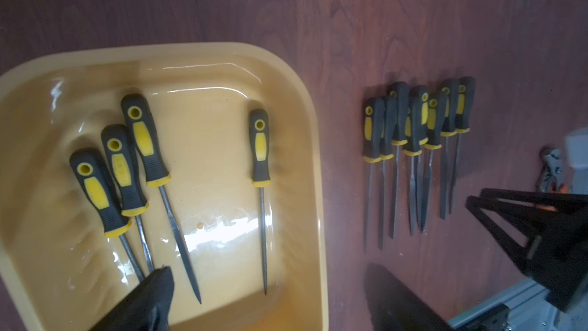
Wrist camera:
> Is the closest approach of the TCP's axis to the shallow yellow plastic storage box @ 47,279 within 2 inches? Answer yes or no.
No
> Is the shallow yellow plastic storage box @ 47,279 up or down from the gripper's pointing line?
Down
